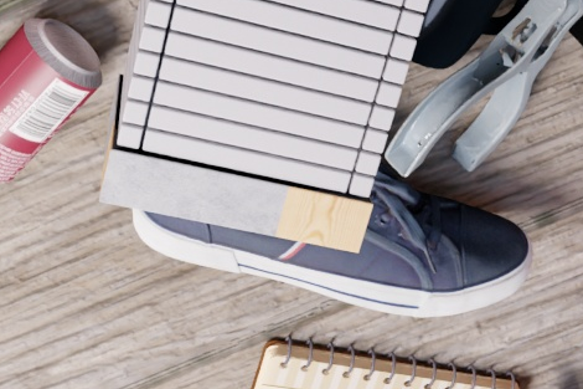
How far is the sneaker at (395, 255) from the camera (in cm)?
80.5
